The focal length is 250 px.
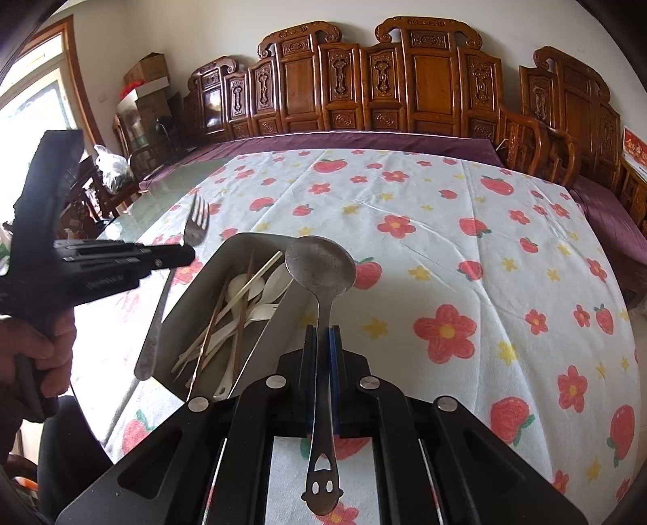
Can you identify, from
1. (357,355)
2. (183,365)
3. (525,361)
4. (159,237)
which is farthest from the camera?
(159,237)

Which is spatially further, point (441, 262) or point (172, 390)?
point (441, 262)

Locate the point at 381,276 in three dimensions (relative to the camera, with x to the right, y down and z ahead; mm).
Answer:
(71, 5, 295)

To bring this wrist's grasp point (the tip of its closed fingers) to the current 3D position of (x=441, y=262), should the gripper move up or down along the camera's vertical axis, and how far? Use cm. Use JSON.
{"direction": "up", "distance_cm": 5.0}

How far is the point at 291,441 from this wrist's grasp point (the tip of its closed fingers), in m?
0.126

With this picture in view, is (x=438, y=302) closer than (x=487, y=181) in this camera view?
Yes

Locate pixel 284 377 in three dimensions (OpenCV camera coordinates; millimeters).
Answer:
(-13, 37, 81)

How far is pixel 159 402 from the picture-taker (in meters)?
0.214

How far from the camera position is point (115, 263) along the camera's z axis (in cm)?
10.9

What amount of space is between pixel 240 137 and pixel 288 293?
61.95 inches

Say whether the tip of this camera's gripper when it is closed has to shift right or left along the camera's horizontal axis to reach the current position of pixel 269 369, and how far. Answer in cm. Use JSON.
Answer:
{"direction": "left", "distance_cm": 5.0}

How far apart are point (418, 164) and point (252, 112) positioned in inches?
49.98

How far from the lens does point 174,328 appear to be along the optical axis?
0.238 m

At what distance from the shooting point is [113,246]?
0.157 metres

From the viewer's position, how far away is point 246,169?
63.1 cm

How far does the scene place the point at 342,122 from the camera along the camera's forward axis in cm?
112.9

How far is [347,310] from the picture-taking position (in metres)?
0.269

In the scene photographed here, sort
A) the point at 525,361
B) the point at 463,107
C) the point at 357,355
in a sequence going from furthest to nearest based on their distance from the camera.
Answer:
the point at 463,107 → the point at 525,361 → the point at 357,355

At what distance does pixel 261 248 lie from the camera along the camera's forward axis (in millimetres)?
318

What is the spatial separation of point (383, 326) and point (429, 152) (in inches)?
32.37

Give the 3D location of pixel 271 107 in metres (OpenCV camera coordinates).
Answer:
(-0.300, -0.976, 1.218)

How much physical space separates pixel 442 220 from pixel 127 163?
5.984 feet

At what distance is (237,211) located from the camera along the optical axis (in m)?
0.462

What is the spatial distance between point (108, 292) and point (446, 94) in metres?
1.306

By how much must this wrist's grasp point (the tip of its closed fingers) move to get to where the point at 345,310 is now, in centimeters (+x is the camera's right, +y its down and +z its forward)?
(2.5, 0.5, 14.1)

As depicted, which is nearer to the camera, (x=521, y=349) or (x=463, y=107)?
(x=521, y=349)
